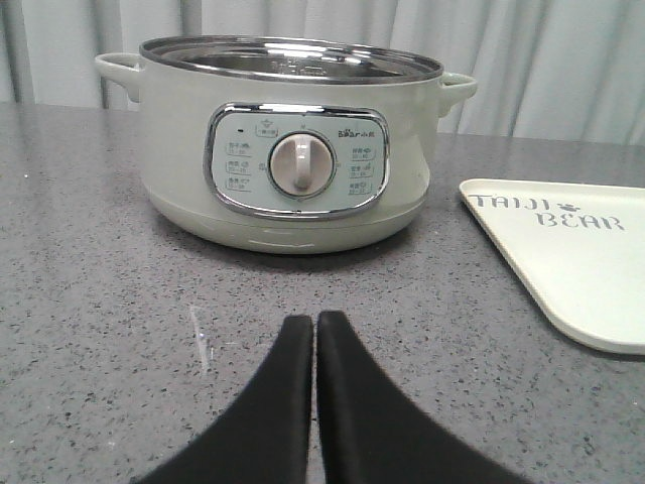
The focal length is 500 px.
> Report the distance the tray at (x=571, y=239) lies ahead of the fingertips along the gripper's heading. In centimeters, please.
The tray at (x=571, y=239) lies ahead of the gripper tips, along the gripper axis, by 29.1 cm.
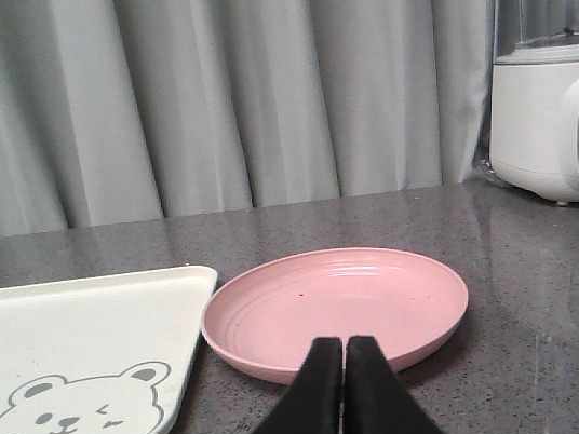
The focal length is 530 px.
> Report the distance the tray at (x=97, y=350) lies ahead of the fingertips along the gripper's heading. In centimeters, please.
The tray at (x=97, y=350) lies ahead of the gripper tips, along the gripper axis, by 25.5 cm.
